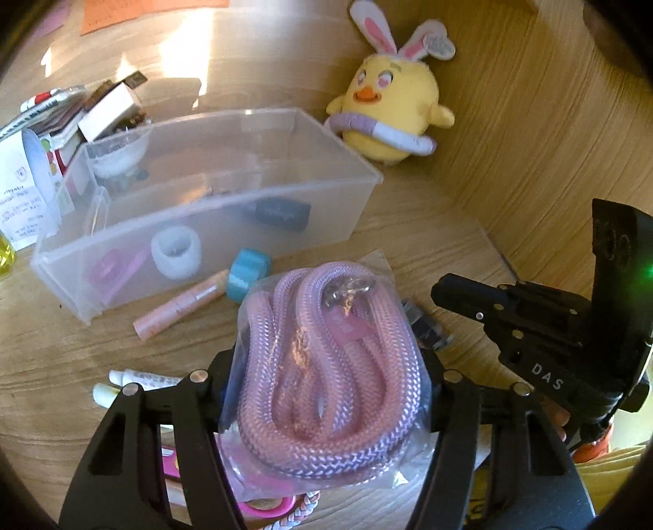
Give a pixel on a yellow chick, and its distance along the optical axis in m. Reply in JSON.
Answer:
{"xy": [391, 109], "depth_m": 0.272}

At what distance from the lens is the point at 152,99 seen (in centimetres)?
21.8

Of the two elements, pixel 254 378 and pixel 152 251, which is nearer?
pixel 254 378

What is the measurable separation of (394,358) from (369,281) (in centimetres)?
5.3

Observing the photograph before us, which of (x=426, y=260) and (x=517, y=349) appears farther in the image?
(x=426, y=260)

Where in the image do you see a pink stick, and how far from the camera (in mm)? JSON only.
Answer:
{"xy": [179, 306], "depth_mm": 149}

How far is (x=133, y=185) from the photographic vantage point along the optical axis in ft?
0.690

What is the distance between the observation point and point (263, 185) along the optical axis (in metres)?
0.263

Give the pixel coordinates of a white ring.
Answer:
(176,252)

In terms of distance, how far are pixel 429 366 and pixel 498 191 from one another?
32.0 cm

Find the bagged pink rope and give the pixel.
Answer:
[326,367]

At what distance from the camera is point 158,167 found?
215 mm

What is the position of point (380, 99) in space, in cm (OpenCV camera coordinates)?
(7.1, -21.8, 27.2)

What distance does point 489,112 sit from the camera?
24.8 centimetres

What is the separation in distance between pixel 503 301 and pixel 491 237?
0.231 m

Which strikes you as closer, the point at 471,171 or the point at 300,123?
the point at 300,123

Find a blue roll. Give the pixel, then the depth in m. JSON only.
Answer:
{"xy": [247, 275], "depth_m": 0.152}

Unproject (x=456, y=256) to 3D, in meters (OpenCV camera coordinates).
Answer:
(0.151, -0.012, 0.265)

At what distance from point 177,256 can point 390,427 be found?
0.149m

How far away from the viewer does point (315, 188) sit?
0.158 m

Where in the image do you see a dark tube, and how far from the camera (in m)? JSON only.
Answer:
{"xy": [282, 212], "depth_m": 0.162}

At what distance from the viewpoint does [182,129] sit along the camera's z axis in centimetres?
19.9

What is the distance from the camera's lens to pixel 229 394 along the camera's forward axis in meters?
0.076
